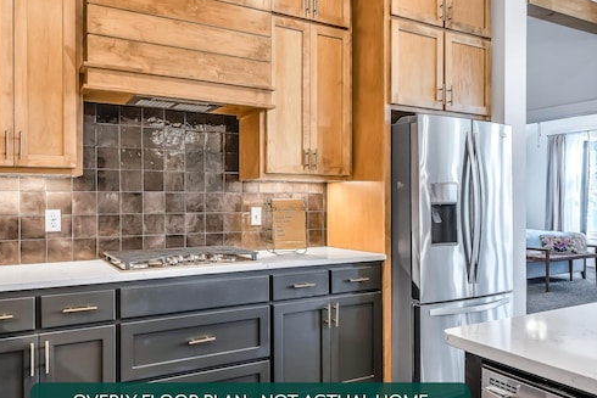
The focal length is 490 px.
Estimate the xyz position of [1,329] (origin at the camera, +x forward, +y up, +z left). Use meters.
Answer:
(1.96, -0.55, 1.24)

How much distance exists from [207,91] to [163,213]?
2.63 ft

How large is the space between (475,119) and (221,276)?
215cm

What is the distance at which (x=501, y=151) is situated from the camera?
3.29 meters

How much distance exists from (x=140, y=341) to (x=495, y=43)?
10.1 ft

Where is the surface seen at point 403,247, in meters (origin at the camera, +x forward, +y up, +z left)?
(3.00, -0.30, -0.63)

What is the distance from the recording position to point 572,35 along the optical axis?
17.0 feet

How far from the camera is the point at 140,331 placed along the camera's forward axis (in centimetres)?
225

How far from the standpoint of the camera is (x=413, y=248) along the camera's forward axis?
9.65ft

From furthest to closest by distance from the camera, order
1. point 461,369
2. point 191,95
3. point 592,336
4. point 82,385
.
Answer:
point 461,369, point 191,95, point 82,385, point 592,336

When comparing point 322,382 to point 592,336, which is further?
point 322,382

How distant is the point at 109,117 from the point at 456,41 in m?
2.32

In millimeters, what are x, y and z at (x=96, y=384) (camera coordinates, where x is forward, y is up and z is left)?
(2164, -847, 921)

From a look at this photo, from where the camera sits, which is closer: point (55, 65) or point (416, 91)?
point (55, 65)

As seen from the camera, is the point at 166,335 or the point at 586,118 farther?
the point at 586,118

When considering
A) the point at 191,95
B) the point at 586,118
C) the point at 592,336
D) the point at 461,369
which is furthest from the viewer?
the point at 586,118

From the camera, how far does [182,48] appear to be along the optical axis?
253 cm

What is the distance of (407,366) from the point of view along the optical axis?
117 inches

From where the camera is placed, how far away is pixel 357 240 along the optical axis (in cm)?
327

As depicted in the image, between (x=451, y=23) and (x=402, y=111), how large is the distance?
737mm

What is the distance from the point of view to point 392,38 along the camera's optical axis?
3104 millimetres

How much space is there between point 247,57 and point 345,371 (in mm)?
1901

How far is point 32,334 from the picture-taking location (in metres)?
2.02
